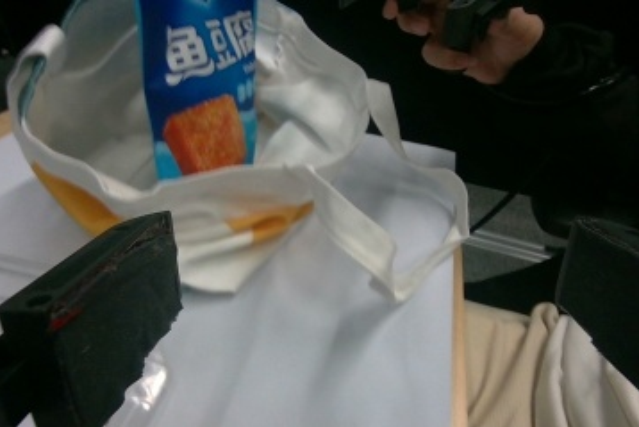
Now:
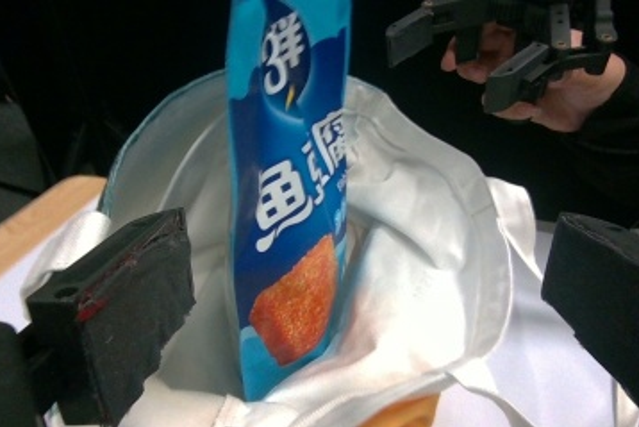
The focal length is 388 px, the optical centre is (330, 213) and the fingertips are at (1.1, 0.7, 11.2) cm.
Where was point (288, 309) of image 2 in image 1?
[195, 142]
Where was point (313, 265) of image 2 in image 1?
[216, 113]
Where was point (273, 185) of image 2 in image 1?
[181, 42]
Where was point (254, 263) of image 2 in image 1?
[163, 91]
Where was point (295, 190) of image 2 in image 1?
[199, 50]
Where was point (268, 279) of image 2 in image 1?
[176, 107]
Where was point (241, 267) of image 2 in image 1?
[151, 89]
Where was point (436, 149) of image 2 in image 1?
[337, 62]
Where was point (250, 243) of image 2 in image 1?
[160, 75]
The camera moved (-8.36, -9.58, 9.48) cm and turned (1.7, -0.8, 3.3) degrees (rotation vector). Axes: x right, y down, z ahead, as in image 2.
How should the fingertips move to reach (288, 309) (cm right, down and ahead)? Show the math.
In image 1: (195, 142)
Lens distortion: small
Corrected for the turn = (195, 142) rotated by (-1.7, 0.8, -3.3) degrees = (198, 162)
Disparity in y = 162 − 309 = -147 px
Pixels from centre = 162 − 213 = -51 px
Depth = (focal length × move down − pixels from centre × move ahead) ÷ disparity = (388 × (-9.58) − (-51) × 9.48) ÷ (-147) = (-3717.04 − (-483.48)) ÷ (-147) = -3233.56 ÷ (-147) = 22.0 cm
Right of the camera = (x − centre x) × depth ÷ focal length = (288 − 330) × 22.0 ÷ 388 = -2.4 cm
Down from the camera = (y − centre y) × depth ÷ focal length = (309 − 213) × 22.0 ÷ 388 = 5.4 cm
From the fingertips = (right, down, depth) − fingertips = (-2.4, 5.4, 22.0) − (1.1, 0.7, 11.2) = (-3.5, 4.7, 10.8) cm
Is that point where the fingertips would close? no
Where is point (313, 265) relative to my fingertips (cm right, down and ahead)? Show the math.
In image 1: (216, 113)
Lens distortion: small
Corrected for the turn = (216, 113) rotated by (-1.7, 0.8, -3.3) degrees = (217, 132)
Disparity in y = 132 − 265 = -133 px
Pixels from centre = 132 − 213 = -81 px
Depth = (focal length × move down − pixels from centre × move ahead) ÷ disparity = (388 × (-9.58) − (-81) × 9.48) ÷ (-133) = (-3717.04 − (-767.88)) ÷ (-133) = -2949.16 ÷ (-133) = 22.2 cm
Right of the camera = (x − centre x) × depth ÷ focal length = (313 − 330) × 22.2 ÷ 388 = -1.0 cm
Down from the camera = (y − centre y) × depth ÷ focal length = (265 − 213) × 22.2 ÷ 388 = 3.0 cm
From the fingertips = (right, down, depth) − fingertips = (-1.0, 3.0, 22.2) − (1.1, 0.7, 11.2) = (-2.1, 2.3, 11.0) cm
Is that point where the fingertips would close? no
